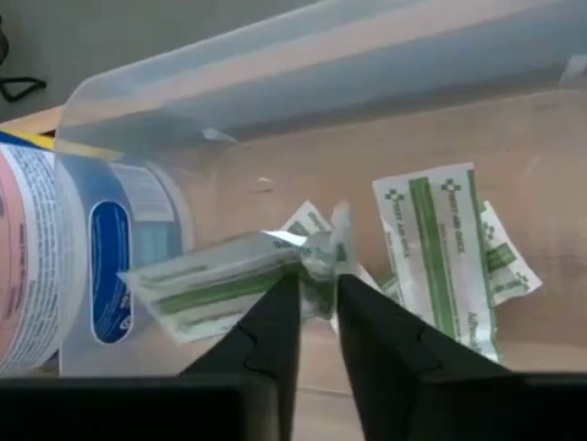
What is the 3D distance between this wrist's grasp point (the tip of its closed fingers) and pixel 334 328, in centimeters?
7.5

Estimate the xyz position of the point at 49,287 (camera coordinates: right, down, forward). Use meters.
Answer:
(-0.090, 0.024, 0.143)

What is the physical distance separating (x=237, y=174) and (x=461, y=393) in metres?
0.171

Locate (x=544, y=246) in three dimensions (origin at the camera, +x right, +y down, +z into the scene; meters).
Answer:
(0.092, 0.010, 0.146)

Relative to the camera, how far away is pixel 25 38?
1531mm

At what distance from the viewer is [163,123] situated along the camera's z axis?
0.576ft

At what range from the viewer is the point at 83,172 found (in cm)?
15.6

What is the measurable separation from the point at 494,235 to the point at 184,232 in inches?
5.70

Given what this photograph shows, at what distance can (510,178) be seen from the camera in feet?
0.495

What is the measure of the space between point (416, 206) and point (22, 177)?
0.144 metres

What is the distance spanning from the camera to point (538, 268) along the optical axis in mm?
146

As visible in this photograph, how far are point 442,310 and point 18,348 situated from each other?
6.29 inches

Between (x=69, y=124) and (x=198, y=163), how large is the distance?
75 millimetres

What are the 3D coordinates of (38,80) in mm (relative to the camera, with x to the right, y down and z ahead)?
(-987, -541, 1499)

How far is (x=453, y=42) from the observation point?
13.6 centimetres

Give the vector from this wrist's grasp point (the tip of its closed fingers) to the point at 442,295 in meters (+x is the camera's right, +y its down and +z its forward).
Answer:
(0.048, 0.010, 0.043)

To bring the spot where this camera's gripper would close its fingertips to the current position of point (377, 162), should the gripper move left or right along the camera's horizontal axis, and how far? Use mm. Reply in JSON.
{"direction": "right", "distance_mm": 28}

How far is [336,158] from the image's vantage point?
181 millimetres

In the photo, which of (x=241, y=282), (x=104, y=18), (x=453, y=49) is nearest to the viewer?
(x=241, y=282)

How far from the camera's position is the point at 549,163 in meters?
0.145

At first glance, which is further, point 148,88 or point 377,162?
point 377,162

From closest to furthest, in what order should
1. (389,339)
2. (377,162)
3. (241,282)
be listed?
(389,339), (241,282), (377,162)

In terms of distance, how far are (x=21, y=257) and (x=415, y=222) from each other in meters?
0.141

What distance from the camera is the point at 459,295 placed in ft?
0.492

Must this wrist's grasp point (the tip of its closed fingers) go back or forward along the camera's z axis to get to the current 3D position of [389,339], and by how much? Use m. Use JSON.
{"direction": "back", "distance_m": 0.041}

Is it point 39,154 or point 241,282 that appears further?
point 39,154

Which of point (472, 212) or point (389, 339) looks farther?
point (472, 212)
